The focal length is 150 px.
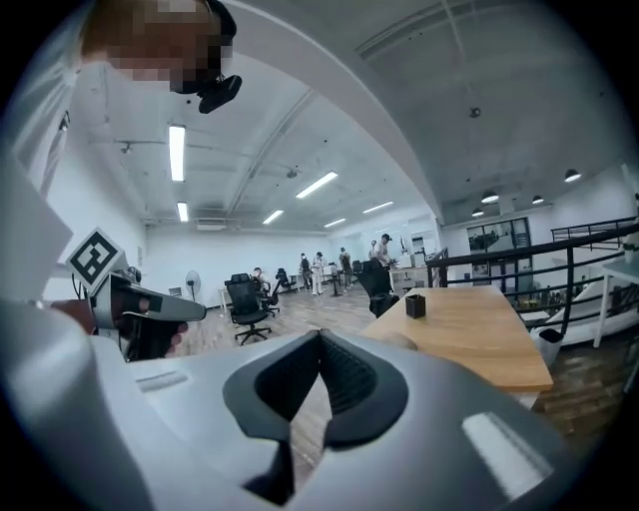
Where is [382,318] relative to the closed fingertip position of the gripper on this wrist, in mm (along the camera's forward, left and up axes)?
(762, -405, -358)

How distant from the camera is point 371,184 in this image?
16.409 feet

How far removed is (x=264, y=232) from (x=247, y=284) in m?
3.63

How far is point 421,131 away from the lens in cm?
219.4

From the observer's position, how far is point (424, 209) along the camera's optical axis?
16.781ft

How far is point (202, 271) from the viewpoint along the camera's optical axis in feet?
14.46

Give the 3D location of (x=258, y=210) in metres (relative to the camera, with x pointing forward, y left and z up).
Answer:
(5.512, 2.401, 1.708)

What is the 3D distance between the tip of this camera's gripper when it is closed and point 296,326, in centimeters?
304.6

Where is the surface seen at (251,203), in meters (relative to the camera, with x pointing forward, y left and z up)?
(4.894, 2.415, 1.789)

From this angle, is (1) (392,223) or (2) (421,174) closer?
(2) (421,174)

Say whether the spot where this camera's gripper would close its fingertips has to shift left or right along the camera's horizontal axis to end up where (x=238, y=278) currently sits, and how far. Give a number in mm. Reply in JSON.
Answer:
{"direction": "left", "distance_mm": 1518}

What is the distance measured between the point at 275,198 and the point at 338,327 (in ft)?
14.55

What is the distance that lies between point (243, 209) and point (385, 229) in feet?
18.96

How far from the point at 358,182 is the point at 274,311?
15.993 ft

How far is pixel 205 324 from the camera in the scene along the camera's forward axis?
300.0 centimetres

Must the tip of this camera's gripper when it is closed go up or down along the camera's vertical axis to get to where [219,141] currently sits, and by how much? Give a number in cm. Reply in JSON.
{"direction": "up", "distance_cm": 205.2}

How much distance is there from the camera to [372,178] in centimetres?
462.8

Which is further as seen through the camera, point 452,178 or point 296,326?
point 452,178

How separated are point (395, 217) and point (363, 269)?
15.399 feet

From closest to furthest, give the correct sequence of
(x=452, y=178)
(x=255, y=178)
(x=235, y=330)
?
(x=235, y=330) → (x=255, y=178) → (x=452, y=178)

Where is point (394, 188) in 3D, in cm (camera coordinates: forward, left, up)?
(538.3, -299.6, 262.8)

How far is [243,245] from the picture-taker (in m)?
5.44

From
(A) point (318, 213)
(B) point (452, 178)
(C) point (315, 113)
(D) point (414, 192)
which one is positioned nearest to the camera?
(C) point (315, 113)

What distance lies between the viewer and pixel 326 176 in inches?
111.66

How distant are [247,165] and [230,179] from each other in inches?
26.93

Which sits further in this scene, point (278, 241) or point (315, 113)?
point (278, 241)

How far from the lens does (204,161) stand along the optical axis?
237.5cm
